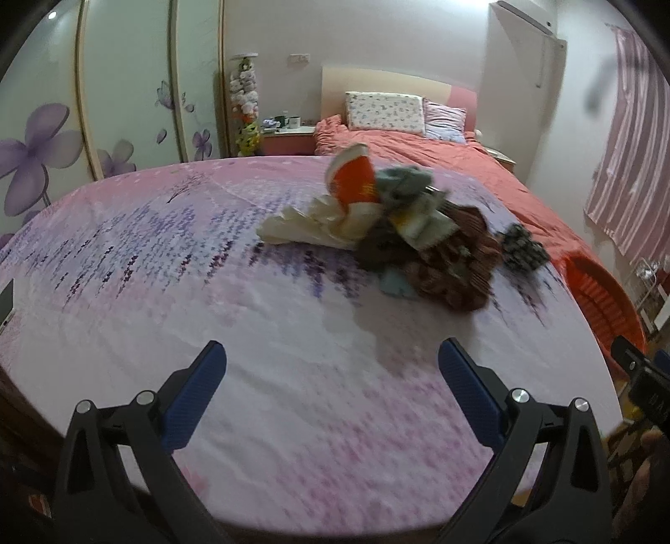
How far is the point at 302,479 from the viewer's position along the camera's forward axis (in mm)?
118

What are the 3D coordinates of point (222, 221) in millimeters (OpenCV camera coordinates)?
(-146, -68, 312)

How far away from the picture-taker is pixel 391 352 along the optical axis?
0.191 m

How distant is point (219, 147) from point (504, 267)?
2.302 m

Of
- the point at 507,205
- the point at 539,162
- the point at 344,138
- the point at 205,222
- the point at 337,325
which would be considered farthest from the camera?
the point at 539,162

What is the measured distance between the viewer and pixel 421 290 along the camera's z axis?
23.1 cm

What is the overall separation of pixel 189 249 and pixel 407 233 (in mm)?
237

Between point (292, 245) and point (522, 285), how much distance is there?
0.927ft

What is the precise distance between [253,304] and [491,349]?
0.715 feet

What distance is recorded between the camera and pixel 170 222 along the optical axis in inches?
12.16

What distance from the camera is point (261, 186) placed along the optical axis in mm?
389

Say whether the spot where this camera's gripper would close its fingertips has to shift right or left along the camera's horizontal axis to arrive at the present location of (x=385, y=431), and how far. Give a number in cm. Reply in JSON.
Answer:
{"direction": "right", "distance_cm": 3.4}

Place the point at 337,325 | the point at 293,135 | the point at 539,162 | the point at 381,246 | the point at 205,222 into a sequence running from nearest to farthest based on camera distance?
the point at 337,325
the point at 381,246
the point at 205,222
the point at 293,135
the point at 539,162

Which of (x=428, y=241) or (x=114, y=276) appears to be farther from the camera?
(x=114, y=276)

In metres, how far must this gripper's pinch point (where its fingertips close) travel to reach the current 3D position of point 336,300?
0.097

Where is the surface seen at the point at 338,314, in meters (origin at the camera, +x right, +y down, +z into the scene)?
(0.003, 0.034, 0.216)

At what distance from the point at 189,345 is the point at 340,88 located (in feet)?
7.384

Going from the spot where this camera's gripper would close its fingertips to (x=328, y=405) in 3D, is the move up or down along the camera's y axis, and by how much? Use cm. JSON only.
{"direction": "down", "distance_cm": 5.5}

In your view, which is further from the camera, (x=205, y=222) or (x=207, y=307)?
(x=205, y=222)

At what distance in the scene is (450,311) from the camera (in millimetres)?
223

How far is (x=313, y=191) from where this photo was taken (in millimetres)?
380

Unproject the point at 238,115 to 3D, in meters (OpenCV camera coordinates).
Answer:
(-0.816, -1.347, 1.776)

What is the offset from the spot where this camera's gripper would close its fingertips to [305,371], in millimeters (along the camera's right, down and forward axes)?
(-20, 36, 45)

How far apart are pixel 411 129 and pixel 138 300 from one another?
218.1 centimetres

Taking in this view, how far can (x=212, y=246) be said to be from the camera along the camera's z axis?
0.898 ft

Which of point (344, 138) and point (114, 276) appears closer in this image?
point (114, 276)

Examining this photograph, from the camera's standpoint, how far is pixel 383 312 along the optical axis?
220 millimetres
